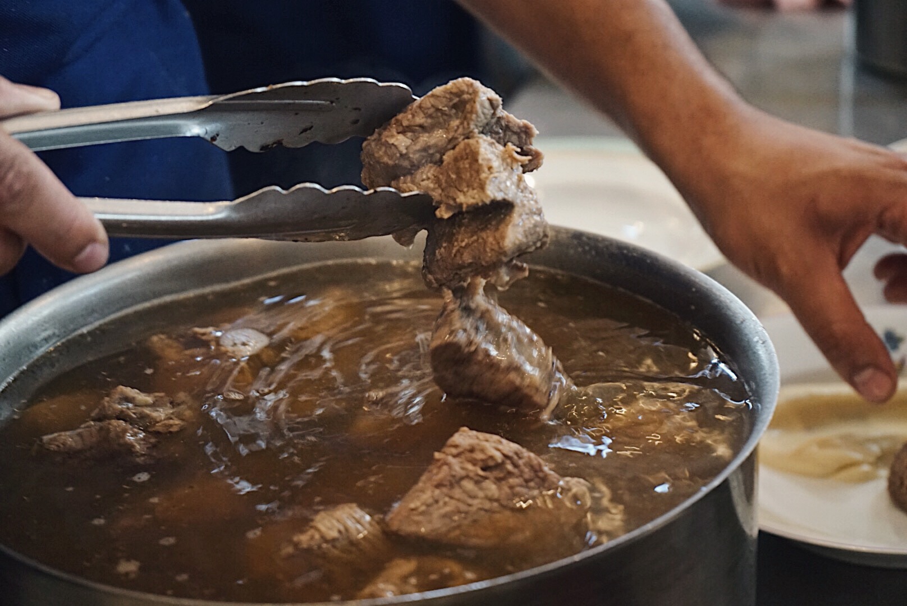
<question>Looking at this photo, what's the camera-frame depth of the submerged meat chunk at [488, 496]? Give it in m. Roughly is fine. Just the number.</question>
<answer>0.56</answer>
